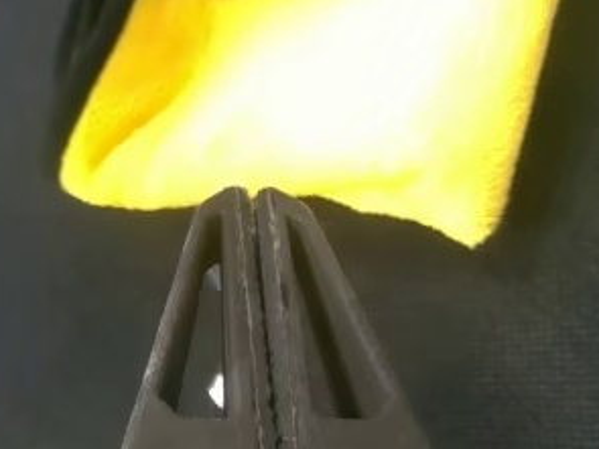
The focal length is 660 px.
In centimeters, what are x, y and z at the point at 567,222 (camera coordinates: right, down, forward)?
(6.3, 0.0, 17.1)

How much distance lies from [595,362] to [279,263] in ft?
0.313

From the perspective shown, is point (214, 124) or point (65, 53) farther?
point (65, 53)

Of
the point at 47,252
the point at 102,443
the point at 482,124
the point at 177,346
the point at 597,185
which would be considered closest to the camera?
the point at 177,346

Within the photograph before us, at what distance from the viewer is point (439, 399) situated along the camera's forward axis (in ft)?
0.586

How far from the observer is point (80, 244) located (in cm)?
24.6

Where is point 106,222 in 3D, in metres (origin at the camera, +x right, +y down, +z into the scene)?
(-0.073, -0.001, 0.242)

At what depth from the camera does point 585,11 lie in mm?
175

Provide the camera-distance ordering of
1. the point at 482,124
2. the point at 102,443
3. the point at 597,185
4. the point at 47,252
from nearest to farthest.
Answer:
the point at 482,124, the point at 597,185, the point at 102,443, the point at 47,252

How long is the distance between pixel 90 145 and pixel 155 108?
23 mm

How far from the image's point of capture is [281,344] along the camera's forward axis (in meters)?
0.094

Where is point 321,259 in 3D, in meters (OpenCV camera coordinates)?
(0.003, 0.006, 0.108)

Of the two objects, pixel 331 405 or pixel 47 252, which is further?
pixel 47 252

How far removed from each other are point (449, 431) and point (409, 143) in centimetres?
7.7

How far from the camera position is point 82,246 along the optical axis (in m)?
0.246

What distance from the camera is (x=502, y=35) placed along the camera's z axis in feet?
0.476

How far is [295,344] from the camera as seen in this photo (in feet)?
0.310

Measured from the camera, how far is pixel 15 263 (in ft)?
0.860

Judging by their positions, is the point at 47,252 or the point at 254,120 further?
the point at 47,252

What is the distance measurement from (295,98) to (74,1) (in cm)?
15.1

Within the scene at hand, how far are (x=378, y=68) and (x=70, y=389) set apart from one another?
0.549 ft

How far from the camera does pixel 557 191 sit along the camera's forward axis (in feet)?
0.567
